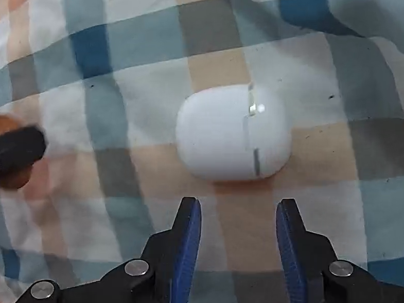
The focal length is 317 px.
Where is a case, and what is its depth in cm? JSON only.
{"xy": [233, 132], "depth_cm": 12.6}
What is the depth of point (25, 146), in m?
0.15
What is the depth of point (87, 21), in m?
0.16
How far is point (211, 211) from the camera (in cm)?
15.0
